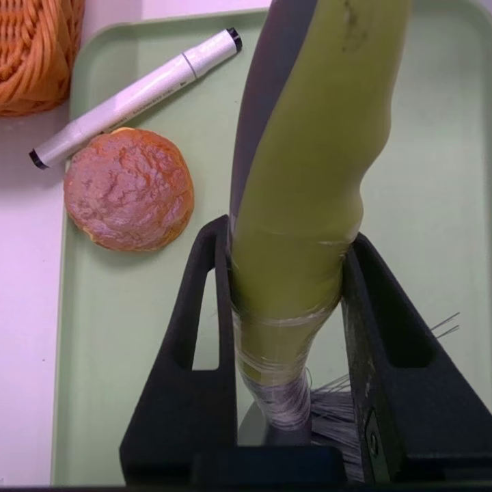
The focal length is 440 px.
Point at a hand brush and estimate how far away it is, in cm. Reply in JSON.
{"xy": [315, 137], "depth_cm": 9.2}
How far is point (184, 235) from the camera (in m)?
0.28
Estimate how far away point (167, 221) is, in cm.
25.0
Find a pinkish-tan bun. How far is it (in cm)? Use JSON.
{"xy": [129, 189], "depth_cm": 23.0}
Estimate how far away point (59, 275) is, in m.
0.28
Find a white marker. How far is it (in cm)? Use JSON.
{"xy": [133, 98], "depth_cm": 27.3}
